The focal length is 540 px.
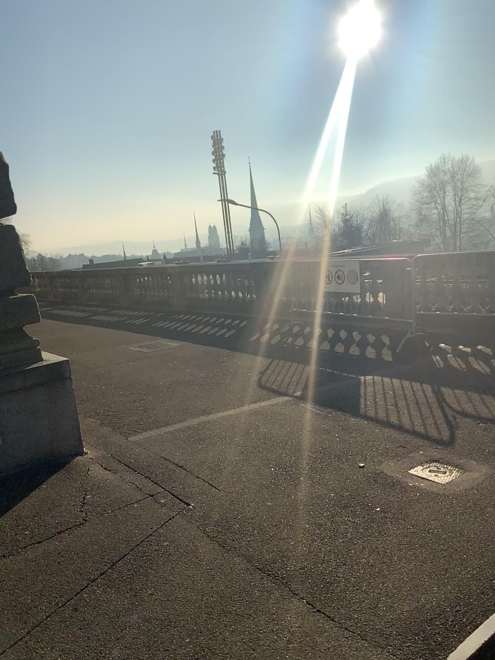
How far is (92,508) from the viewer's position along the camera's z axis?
3.17m

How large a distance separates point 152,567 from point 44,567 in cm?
53

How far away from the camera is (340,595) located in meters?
2.26

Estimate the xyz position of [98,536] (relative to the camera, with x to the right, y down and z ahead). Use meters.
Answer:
(-0.78, 1.12, 2.86)

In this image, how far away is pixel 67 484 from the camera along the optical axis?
3475 mm

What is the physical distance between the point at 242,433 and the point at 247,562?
5.55 feet

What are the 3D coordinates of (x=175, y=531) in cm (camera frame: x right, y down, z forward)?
(-37, 110, 287)

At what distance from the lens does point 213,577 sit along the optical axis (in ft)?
8.01

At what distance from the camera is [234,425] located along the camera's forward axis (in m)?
4.42

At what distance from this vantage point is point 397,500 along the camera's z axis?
3008mm

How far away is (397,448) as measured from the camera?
12.2 feet

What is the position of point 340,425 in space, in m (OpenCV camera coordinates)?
(0.75, 0.82, 4.34)

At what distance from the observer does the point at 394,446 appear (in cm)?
377

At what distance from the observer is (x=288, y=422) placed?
14.5ft

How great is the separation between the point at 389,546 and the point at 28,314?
282cm

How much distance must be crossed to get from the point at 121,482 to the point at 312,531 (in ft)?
4.39

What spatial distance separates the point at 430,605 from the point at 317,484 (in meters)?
1.17
